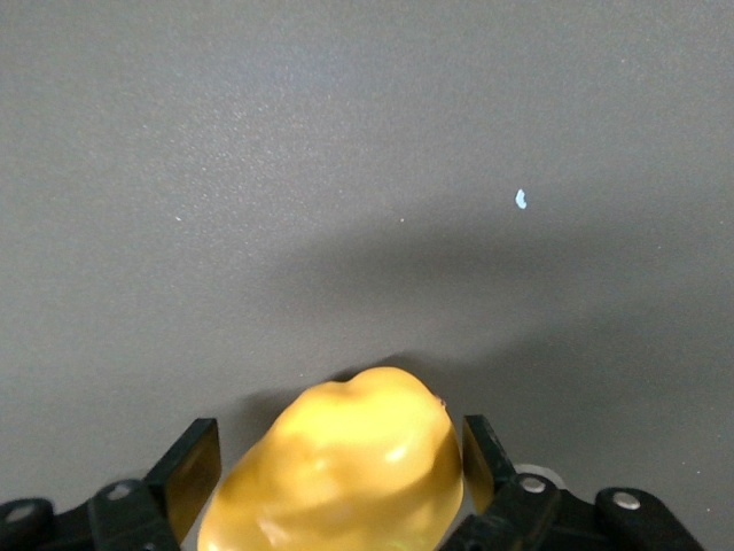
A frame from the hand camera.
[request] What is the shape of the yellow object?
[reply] Rounded and lumpy, narrowing towards the top.
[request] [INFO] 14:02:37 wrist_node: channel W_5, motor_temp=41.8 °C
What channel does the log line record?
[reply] W_5
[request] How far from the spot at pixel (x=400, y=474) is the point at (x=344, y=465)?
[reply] 0.017 metres
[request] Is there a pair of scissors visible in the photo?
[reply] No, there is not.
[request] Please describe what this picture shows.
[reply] A shiny, lumpy yellow object sits between the two black jaws of a gripper, against a plain grey surface.
